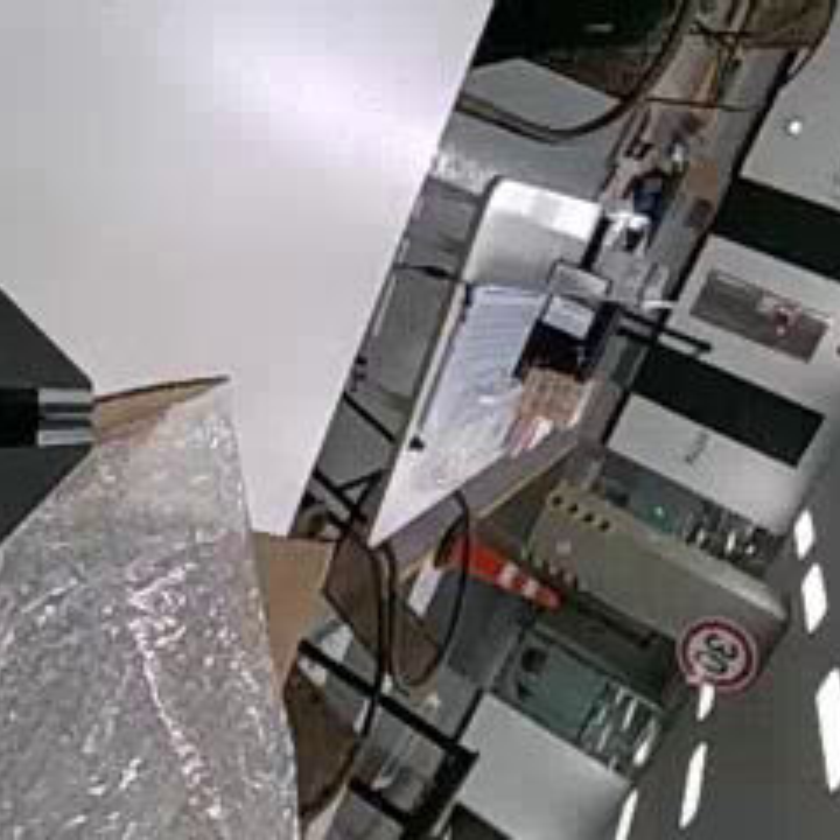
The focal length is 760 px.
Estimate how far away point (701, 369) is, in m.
9.800
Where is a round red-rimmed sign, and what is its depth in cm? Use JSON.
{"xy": [719, 645], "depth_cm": 454.3}
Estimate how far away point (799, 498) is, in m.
9.503
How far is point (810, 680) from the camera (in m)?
5.770
